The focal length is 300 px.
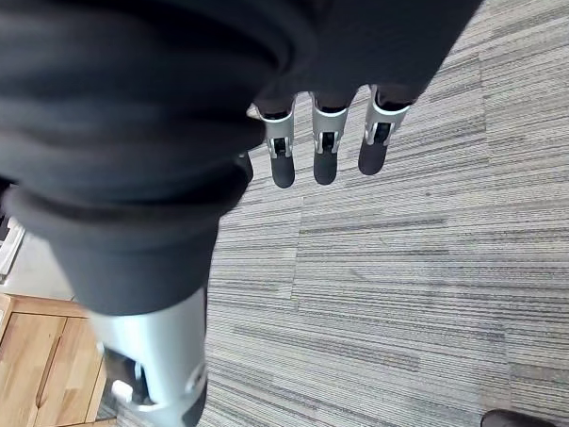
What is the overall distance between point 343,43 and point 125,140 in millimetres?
51

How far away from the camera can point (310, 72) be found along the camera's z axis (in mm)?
75

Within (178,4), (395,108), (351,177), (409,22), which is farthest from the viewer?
(351,177)

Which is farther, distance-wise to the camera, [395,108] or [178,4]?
[395,108]

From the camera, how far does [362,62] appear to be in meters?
0.075

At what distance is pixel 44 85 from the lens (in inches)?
1.66

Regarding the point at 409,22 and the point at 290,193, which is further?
the point at 290,193

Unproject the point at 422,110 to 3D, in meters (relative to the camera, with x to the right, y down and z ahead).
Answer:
(0.301, -0.223, 0.670)

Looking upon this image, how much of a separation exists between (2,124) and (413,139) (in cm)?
70.6

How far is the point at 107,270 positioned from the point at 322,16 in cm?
6.3

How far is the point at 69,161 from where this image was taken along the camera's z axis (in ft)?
0.154

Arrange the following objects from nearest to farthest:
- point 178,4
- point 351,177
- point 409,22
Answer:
1. point 178,4
2. point 409,22
3. point 351,177

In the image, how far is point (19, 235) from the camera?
106.3 cm

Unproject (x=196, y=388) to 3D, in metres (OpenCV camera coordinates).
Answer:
(-0.021, 0.042, 0.068)

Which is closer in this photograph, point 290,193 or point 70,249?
point 70,249

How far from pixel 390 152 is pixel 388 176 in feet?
0.194

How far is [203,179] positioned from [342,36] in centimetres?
4.4

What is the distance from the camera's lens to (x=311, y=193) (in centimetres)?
76.7

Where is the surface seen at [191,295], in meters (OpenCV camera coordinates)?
(-0.019, 0.017, 0.060)

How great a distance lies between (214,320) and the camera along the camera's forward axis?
81.0 cm

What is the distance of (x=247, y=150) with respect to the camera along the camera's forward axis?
6.2cm

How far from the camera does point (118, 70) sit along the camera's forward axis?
43mm
